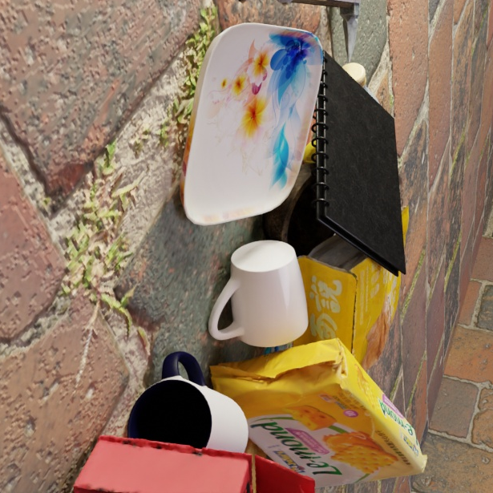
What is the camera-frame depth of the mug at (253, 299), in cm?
77.4
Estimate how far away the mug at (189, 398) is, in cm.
67.2
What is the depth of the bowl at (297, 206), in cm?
84.6
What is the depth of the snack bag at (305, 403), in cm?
81.4
